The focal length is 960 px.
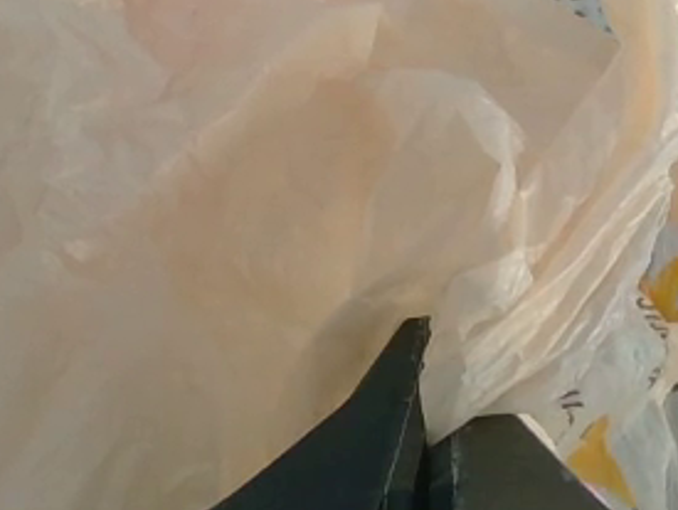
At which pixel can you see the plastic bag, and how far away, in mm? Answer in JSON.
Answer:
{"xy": [136, 149], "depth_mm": 205}

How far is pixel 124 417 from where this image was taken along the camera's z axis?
0.189 m

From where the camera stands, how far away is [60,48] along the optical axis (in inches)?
8.71

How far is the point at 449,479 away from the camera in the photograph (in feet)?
0.293

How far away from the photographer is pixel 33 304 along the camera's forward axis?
20.0 centimetres

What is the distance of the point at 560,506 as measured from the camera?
81 mm

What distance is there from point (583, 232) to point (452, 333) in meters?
0.022

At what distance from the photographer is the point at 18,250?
0.206 metres

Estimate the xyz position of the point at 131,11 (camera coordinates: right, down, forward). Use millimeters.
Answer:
(-48, -57, 232)

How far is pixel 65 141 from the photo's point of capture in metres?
0.211

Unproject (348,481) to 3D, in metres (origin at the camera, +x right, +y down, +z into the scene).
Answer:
(0.001, 0.020, 0.089)

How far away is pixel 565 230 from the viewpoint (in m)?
0.118
